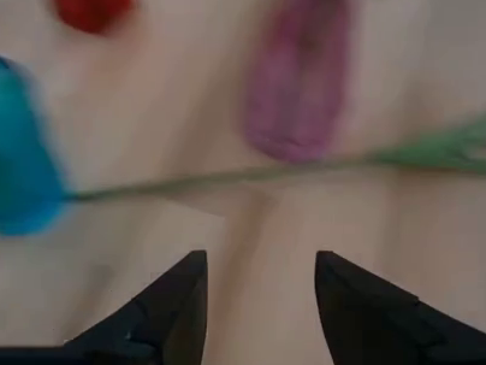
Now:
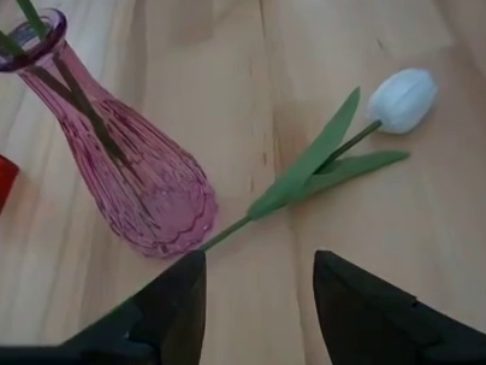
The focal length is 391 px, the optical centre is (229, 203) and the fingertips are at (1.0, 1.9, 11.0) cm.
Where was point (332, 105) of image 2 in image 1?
[473, 104]
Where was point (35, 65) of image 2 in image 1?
out of view
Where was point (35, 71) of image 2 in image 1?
out of view
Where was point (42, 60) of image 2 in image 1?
out of view
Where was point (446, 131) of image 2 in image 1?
out of view
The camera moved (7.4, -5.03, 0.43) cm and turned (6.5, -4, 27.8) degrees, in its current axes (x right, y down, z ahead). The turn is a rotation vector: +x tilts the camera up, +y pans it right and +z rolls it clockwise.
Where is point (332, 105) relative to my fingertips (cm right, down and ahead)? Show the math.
Same point in image 1: (473, 104)
Lens distortion: small
Corrected for the turn = (473, 104) rotated by (-6.5, 4, -27.8) degrees = (436, 37)
Disparity in x = 436 − 332 = 104 px
Pixels from centre = 436 − 229 = 207 px
Depth = (focal length × move right − pixels from centre × move ahead) / disparity = (391 × 7.4 − 207 × 0.43) / 104 = (2893.4 − 89.01) / 104 = 2804.39 / 104 = 27.0 cm
Right of the camera = (x − centre x) × depth / focal length = (332 − 229) × 27.0 / 391 = 7.1 cm
Down from the camera = (y − centre y) × depth / focal length = (105 − 203) × 27.0 / 391 = -6.8 cm
Offset = (right, down, depth) − fingertips = (7.1, -6.8, 27.0) − (1.0, 1.9, 11.0) = (6.1, -8.7, 16.0) cm
Would closing now pinch that exact spot? no
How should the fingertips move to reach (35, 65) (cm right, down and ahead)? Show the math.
Same point in image 1: out of view, so can't triangulate
Estimated depth ≈ 15.7 cm
Right of the camera = (x − centre x) × depth / focal length = (35 − 229) × 15.7 / 391 = -7.8 cm
Down from the camera = (y − centre y) × depth / focal length = (65 − 203) × 15.7 / 391 = -5.5 cm
Offset = (right, down, depth) − fingertips = (-7.8, -5.5, 15.7) − (1.0, 1.9, 11.0) = (-8.8, -7.4, 4.7) cm
Would closing now pinch that exact spot? no
